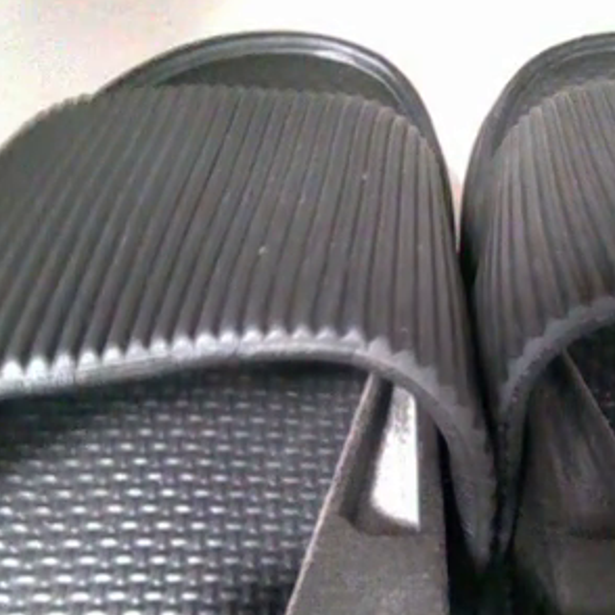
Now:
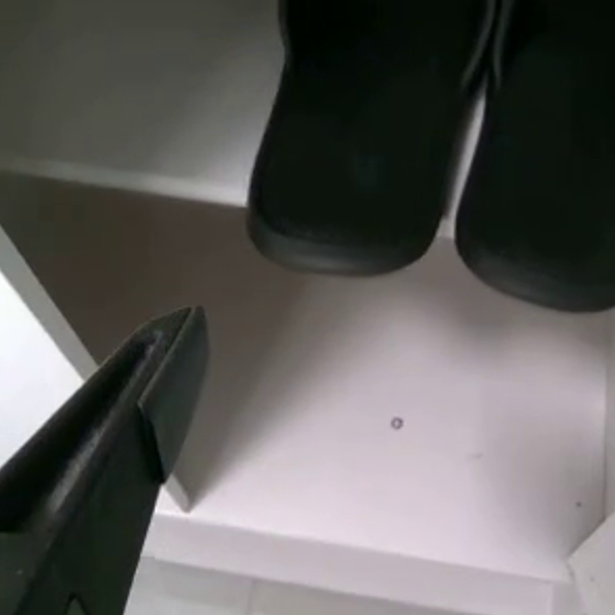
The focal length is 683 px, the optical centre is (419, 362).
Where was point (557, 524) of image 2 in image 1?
out of view
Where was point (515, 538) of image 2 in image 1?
out of view
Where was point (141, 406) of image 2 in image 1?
on the gripper
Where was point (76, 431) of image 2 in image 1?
on the gripper
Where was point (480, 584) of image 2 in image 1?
out of view
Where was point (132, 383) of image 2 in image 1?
on the gripper
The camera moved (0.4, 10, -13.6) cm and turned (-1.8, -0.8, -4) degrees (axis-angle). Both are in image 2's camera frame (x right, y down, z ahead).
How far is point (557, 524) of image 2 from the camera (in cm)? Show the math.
Match in image 1: out of view, so can't triangulate
Depth by eye: about 47.1 cm
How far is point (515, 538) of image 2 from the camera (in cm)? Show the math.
Match in image 1: out of view, so can't triangulate
Depth by eye: about 46.7 cm
